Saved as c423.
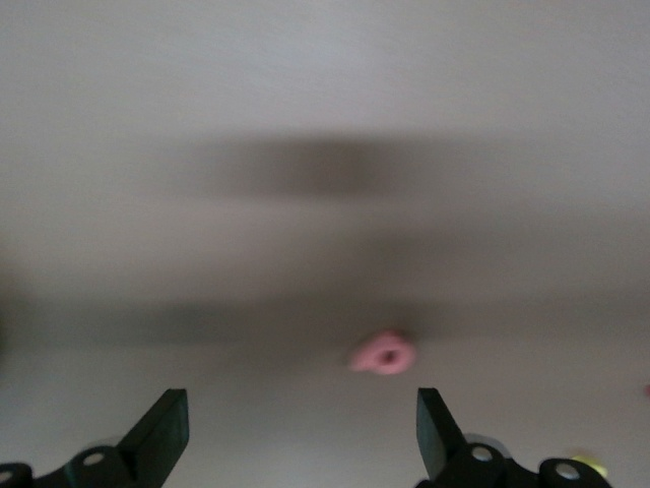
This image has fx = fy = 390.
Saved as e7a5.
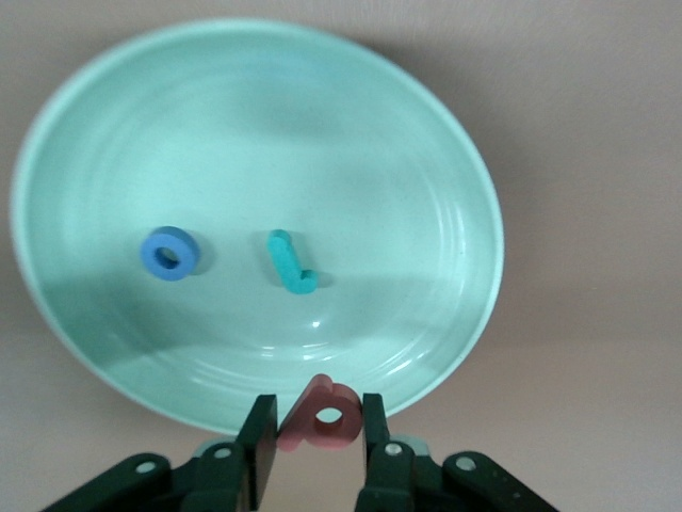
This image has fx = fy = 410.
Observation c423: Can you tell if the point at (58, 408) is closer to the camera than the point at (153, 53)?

nope

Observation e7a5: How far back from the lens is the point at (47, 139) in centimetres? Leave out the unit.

14.3

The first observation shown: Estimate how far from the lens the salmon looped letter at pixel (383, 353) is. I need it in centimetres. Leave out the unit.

24.2

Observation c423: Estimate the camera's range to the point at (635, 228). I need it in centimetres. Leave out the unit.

22.0

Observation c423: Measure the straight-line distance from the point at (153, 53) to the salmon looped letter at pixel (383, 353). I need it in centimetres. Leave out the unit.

20.5

